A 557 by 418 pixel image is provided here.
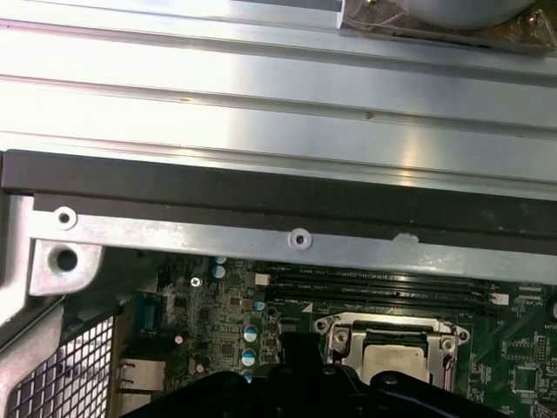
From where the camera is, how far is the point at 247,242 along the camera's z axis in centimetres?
7.3

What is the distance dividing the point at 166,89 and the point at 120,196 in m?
0.196

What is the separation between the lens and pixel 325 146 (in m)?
0.248

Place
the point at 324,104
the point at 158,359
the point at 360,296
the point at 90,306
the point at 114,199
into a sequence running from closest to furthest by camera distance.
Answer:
the point at 114,199, the point at 90,306, the point at 158,359, the point at 360,296, the point at 324,104

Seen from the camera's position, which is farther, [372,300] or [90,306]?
[372,300]

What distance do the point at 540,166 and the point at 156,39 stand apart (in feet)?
0.967

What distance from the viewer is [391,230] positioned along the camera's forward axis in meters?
0.074

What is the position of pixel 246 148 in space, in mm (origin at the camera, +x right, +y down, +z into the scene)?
(-21, -45, 244)

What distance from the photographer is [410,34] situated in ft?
0.820

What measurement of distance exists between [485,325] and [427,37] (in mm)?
206

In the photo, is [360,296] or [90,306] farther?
[360,296]

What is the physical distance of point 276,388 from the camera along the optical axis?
10.0 cm

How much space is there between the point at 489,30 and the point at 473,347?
22.1 cm

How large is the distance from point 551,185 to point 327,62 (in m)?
0.187

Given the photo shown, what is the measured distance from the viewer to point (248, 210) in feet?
0.240

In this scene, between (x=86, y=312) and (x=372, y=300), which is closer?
(x=86, y=312)

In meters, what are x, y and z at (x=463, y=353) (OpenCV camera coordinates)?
(0.123, 0.092, 0.224)

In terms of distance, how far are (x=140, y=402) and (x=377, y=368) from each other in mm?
141

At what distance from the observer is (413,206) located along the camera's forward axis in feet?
0.242

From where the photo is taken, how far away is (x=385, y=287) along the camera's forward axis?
222 millimetres

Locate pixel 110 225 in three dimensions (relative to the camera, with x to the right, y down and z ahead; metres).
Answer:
(-0.035, 0.003, 0.073)

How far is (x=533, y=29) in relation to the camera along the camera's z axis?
24.7 centimetres

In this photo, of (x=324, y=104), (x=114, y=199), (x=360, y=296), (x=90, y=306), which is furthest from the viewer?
(x=324, y=104)
